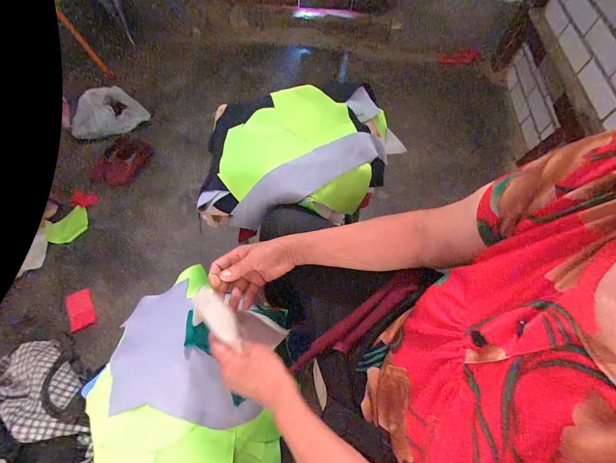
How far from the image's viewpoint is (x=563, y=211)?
217mm

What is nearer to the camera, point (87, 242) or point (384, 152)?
point (384, 152)

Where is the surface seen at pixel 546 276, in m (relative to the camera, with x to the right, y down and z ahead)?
(0.168, 0.032, 0.198)

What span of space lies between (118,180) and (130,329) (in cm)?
77.8

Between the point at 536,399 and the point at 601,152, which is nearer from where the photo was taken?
the point at 536,399

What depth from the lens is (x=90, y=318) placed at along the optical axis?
857 millimetres

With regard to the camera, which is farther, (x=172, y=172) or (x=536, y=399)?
(x=172, y=172)

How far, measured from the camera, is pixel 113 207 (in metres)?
1.062

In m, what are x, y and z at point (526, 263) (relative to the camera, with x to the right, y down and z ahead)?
(0.171, 0.025, 0.220)

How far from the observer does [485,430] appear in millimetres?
195

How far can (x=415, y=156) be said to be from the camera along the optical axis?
64.6cm

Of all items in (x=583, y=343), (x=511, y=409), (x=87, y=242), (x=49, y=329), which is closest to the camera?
(x=583, y=343)

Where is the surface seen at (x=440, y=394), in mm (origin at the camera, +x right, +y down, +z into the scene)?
(116, 142, 245)

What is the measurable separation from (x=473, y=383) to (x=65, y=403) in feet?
2.898

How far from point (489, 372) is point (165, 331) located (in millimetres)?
505

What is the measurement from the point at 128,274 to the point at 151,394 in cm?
60.1

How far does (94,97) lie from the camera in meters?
1.293

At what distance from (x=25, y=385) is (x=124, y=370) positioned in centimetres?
46.6

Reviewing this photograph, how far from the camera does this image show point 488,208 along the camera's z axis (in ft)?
0.971

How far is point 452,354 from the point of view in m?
0.247

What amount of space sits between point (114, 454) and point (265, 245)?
40.3 cm

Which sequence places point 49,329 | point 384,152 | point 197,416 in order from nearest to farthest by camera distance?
1. point 197,416
2. point 384,152
3. point 49,329

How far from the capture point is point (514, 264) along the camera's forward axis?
0.755 ft
